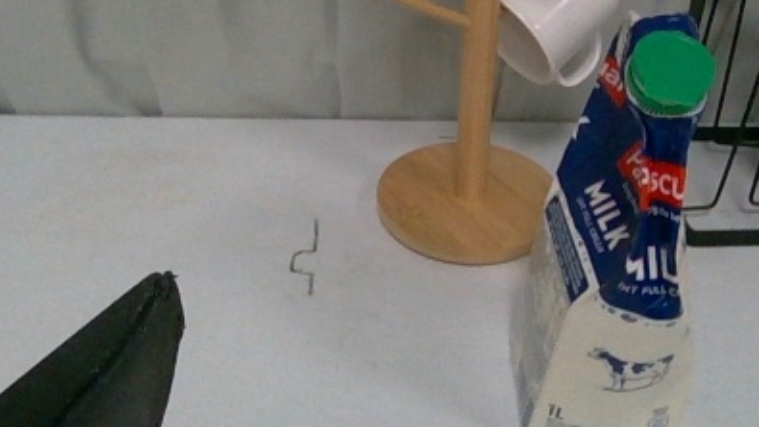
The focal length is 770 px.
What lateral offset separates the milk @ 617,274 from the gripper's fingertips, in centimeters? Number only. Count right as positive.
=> 7.5
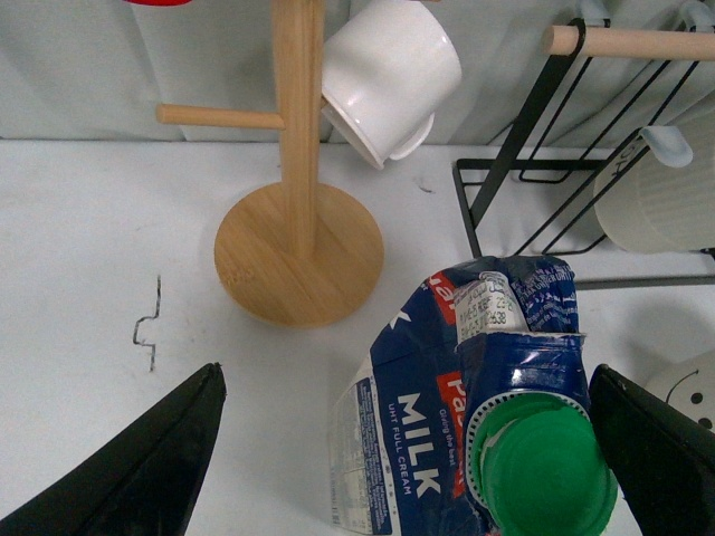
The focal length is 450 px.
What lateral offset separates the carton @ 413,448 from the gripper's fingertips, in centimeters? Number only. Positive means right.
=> 1.3
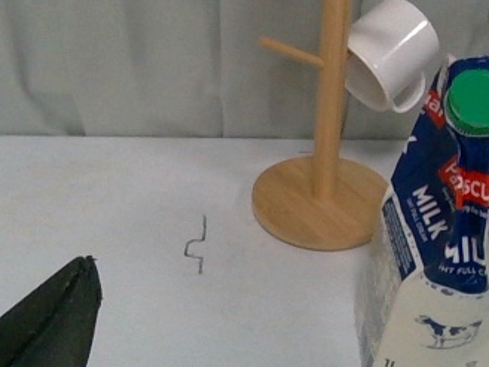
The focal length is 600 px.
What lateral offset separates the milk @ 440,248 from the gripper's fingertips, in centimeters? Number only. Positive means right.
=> 7.7
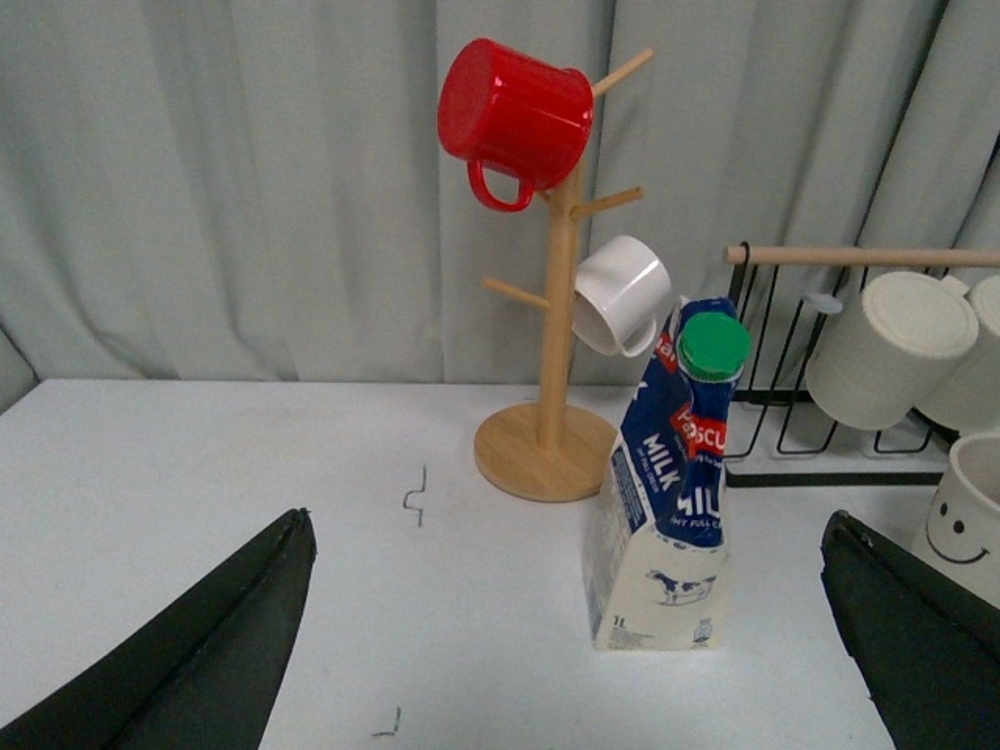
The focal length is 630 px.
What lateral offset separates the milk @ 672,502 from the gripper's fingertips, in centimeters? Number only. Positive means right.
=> 7.7
